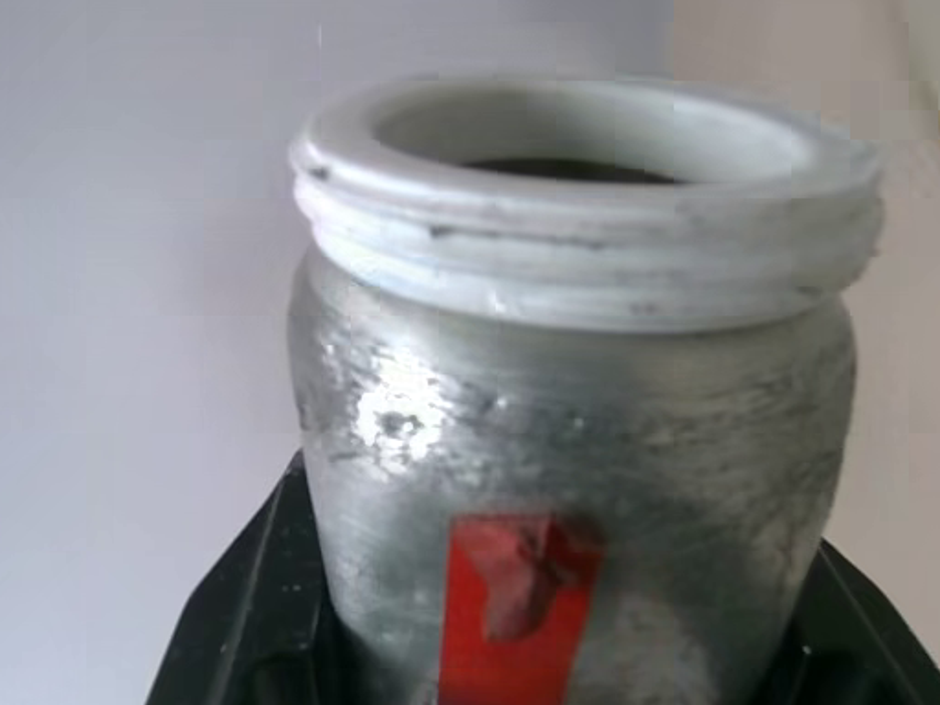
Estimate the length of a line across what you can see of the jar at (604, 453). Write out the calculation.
Physical size ≈ 4.5 cm
Edges: (303, 450), (841, 457)
Size in pixels = √((841 − 303)² + (457 − 450)²) = 538 px
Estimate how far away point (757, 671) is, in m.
0.063
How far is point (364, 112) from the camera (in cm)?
6.1
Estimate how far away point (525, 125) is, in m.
0.064
